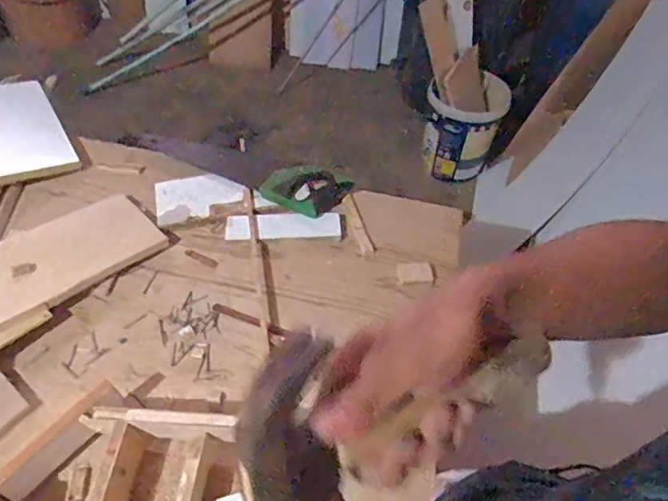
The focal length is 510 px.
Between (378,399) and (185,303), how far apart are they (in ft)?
2.052

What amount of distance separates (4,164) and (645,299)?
3.632ft

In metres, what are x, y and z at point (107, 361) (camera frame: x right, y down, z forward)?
(-0.346, 0.169, 0.771)

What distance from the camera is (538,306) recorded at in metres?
0.457

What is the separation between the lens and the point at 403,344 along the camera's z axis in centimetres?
27.9

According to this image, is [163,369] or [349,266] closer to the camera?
[163,369]

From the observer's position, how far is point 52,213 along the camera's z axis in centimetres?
94.5

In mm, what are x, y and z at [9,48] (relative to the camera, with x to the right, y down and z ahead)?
(-1316, -816, 2045)

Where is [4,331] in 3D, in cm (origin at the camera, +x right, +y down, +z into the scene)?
(-49.2, 12.1, 75.3)

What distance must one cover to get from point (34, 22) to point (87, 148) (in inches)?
56.16

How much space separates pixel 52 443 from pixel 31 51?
2.156 metres

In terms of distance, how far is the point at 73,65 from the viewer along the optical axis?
2.225m

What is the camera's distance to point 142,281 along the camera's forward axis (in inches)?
33.56

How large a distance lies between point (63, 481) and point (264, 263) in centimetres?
43.0

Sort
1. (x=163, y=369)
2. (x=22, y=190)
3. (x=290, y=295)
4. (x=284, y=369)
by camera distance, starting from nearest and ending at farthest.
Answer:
(x=284, y=369), (x=163, y=369), (x=290, y=295), (x=22, y=190)

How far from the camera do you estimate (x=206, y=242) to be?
916mm

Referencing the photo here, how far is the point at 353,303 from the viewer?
83.8cm

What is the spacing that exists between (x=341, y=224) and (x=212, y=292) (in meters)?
0.272

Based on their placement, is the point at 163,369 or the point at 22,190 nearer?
the point at 163,369

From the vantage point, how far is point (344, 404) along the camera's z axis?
26.1cm

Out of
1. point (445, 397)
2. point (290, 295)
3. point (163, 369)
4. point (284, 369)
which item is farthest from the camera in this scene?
point (290, 295)

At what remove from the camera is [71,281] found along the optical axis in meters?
0.813

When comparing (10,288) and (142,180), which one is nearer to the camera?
(10,288)
